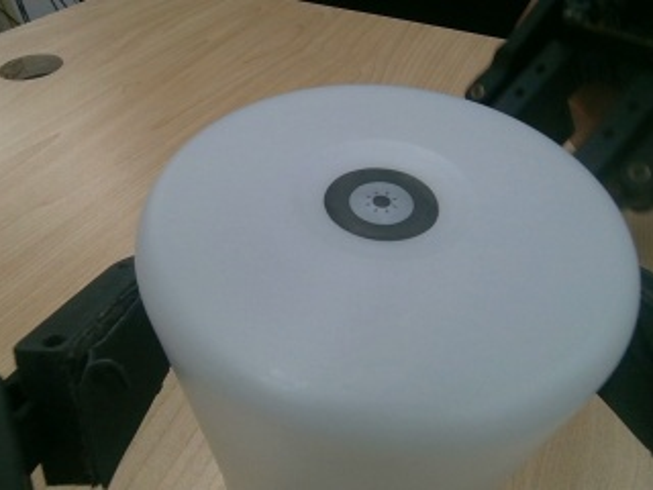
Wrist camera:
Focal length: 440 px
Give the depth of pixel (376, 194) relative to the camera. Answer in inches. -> About 2.6 inches
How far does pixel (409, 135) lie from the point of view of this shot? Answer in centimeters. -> About 7.8 centimeters
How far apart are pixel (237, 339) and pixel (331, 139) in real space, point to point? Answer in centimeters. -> About 4.0 centimeters
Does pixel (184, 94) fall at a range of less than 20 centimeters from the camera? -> No
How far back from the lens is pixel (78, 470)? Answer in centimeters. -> About 6.6 centimeters
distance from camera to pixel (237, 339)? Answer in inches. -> About 2.0 inches
